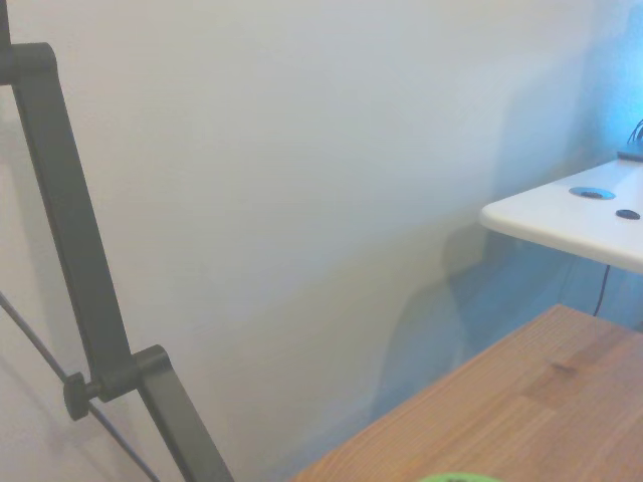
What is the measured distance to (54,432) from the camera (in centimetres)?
58.3

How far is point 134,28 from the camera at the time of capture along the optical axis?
1.695 ft

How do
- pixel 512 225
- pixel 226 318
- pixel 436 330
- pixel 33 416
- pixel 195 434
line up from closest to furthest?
pixel 195 434, pixel 33 416, pixel 226 318, pixel 512 225, pixel 436 330

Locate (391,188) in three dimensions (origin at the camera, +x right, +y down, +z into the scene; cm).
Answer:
(9.6, -7.5, 82.6)

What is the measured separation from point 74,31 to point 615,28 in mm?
1000

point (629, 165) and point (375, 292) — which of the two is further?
point (629, 165)

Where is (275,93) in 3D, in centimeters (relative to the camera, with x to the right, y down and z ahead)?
(-4.5, -15.6, 64.1)

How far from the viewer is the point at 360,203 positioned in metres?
0.791

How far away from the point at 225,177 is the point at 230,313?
0.530ft

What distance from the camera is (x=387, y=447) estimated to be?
0.435m

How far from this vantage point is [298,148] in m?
0.688

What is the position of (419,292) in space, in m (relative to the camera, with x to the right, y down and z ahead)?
(0.155, 0.075, 0.958)

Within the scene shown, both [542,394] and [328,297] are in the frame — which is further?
[328,297]

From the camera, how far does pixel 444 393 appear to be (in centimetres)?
49.5

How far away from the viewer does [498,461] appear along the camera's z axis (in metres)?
0.424

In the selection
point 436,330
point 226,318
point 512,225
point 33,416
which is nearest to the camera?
point 33,416

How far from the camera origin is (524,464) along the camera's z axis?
422 millimetres

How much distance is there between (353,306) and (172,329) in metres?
0.286

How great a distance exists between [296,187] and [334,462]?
35.9cm

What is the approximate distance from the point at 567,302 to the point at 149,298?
1.066m

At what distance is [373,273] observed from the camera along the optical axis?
2.819 feet

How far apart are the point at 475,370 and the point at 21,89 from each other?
401 millimetres

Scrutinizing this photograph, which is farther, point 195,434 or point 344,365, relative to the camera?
point 344,365
